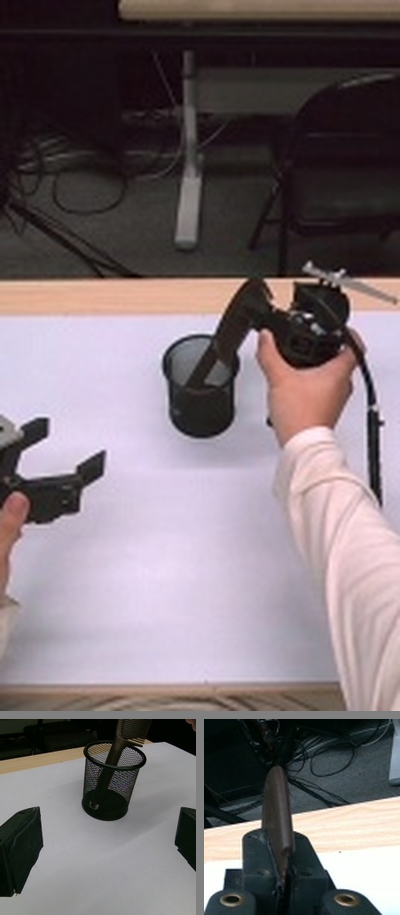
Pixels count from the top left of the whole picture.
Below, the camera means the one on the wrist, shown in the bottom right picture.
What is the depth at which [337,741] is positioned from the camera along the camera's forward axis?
1.85 meters

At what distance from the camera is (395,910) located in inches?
10.08

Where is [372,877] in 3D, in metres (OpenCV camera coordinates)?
(0.064, 0.057, 0.288)

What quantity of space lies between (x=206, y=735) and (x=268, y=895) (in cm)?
149.8

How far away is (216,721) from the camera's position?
1.39 m

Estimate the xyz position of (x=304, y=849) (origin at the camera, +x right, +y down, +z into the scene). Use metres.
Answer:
(0.001, 0.011, 0.097)

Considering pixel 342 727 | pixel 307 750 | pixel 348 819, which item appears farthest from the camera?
pixel 307 750

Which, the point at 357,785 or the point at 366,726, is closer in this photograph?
the point at 357,785

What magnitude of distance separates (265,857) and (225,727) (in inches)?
57.15

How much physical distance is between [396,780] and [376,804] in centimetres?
101.2

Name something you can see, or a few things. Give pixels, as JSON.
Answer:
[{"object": "comb", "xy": [277, 812]}]

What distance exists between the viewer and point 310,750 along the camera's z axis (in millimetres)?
1907

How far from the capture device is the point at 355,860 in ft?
1.02

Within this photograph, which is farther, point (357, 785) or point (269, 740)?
point (269, 740)

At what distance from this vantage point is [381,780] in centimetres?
143.3

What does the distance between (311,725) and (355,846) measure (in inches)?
61.76

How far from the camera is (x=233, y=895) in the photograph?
72 millimetres

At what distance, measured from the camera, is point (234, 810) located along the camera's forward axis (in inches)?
67.49
